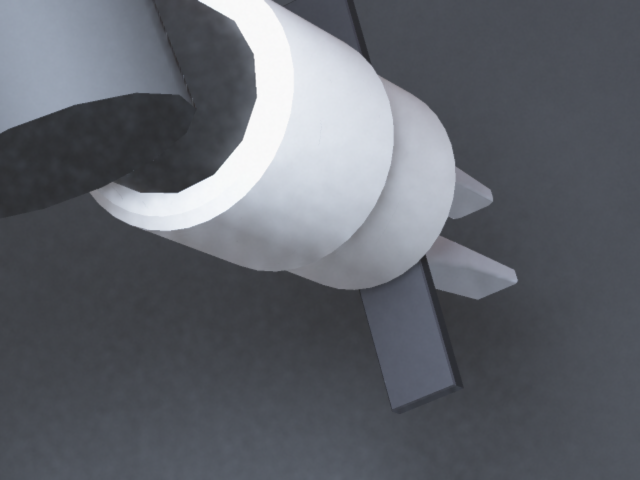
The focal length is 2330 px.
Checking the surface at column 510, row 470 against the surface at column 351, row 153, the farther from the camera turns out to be the surface at column 510, row 470.
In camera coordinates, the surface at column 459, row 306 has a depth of eighty-eight centimetres.
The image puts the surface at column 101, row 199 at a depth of fifty-nine centimetres.
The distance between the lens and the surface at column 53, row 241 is eighty-nine centimetres.
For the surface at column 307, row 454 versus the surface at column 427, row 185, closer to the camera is the surface at column 427, row 185.
